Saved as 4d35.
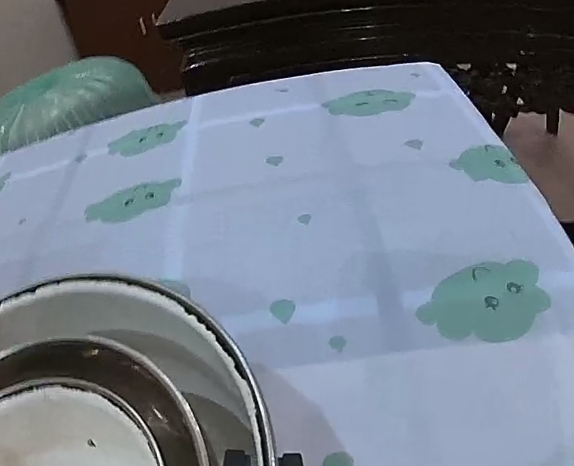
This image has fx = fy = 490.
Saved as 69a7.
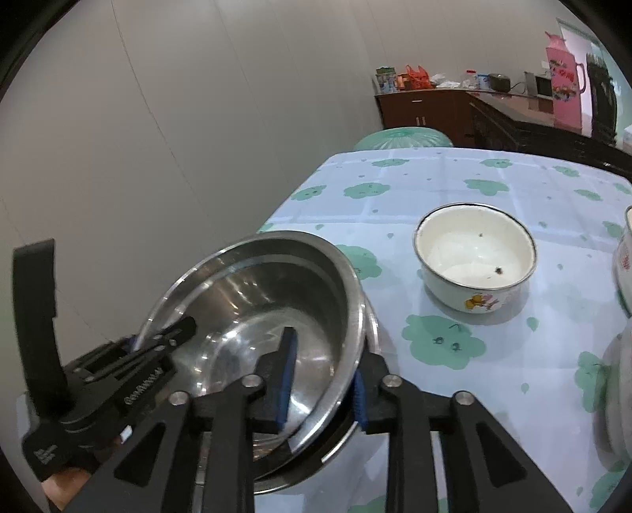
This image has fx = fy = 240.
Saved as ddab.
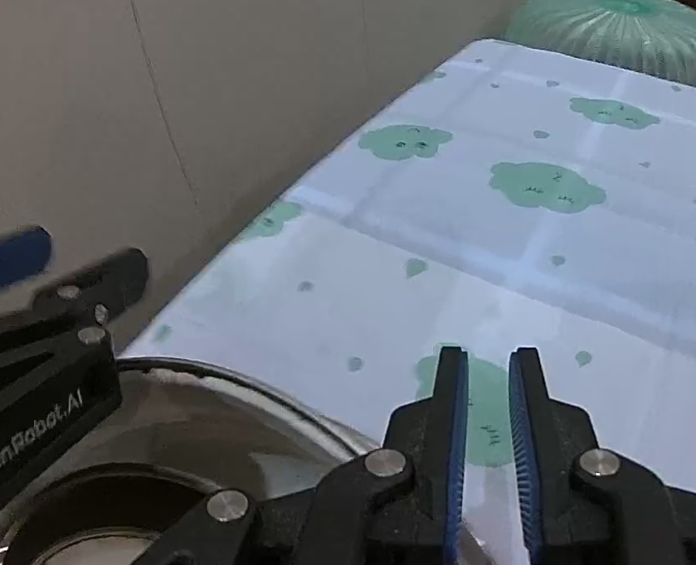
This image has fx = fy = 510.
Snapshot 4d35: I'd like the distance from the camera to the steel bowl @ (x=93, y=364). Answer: 13.9 centimetres.
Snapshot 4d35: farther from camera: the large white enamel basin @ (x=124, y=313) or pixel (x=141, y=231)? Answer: Pixel (x=141, y=231).
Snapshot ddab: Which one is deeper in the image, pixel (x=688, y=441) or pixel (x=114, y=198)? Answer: Pixel (x=114, y=198).
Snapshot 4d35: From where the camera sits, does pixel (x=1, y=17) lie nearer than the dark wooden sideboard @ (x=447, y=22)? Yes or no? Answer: No.
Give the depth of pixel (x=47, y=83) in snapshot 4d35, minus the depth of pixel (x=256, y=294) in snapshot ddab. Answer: 83.0 centimetres.
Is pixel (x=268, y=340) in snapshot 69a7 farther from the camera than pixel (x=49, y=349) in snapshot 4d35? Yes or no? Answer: Yes.
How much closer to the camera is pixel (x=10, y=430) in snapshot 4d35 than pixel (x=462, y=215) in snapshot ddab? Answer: 15.2 centimetres.
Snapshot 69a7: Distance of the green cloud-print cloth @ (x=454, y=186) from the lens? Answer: 29.2 centimetres.
